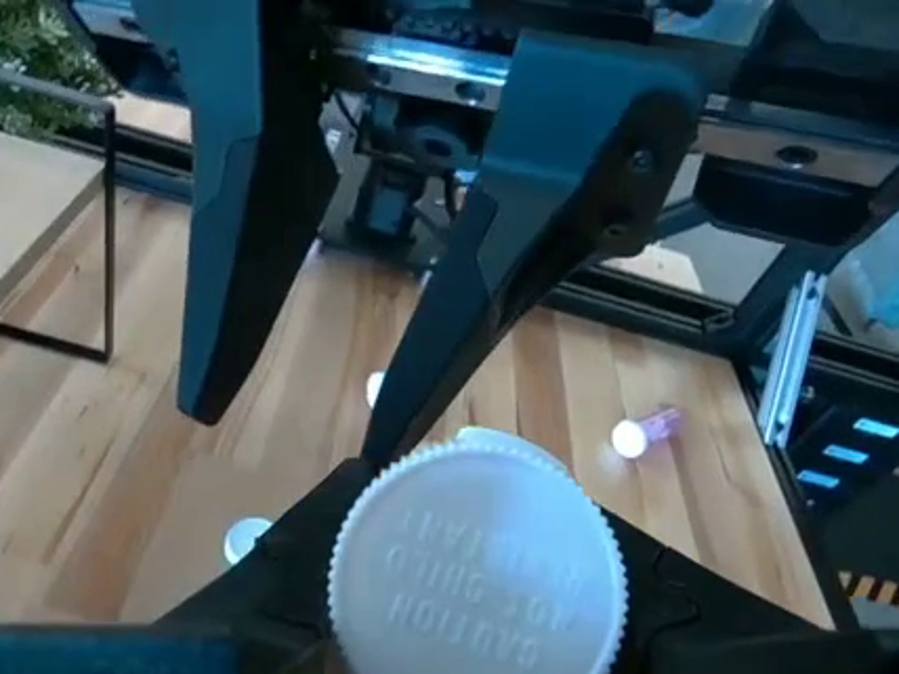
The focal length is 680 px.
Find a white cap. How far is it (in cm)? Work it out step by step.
Position in the image: (477, 597)
Opposite edges: (333, 565), (621, 623)
Size in the image = √((621 − 333)² + (623 − 565)²) = 294 px
Physical size ≈ 2.7 cm
Depth = focal length × physical size / size in the image = 680 × 2.7 / 294 = 6.2 cm
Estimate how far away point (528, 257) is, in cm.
13.3
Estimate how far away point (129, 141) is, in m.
0.63
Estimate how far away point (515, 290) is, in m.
0.14
